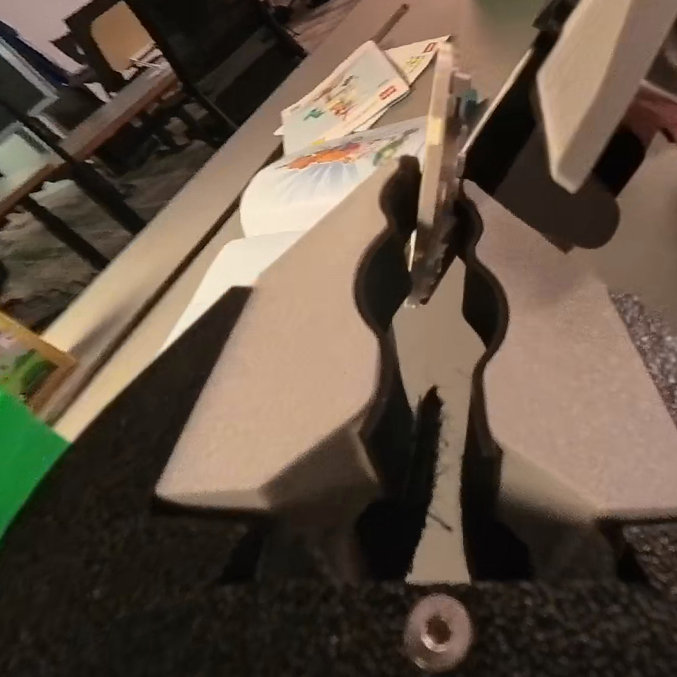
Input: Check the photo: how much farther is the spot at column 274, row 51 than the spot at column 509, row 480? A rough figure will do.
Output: 210 cm
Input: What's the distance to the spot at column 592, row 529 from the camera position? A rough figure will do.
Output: 6 cm
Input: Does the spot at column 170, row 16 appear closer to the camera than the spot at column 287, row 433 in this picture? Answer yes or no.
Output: No
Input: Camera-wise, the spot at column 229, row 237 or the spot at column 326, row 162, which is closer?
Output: The spot at column 326, row 162
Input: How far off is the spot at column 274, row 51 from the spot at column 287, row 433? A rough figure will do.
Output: 241 cm
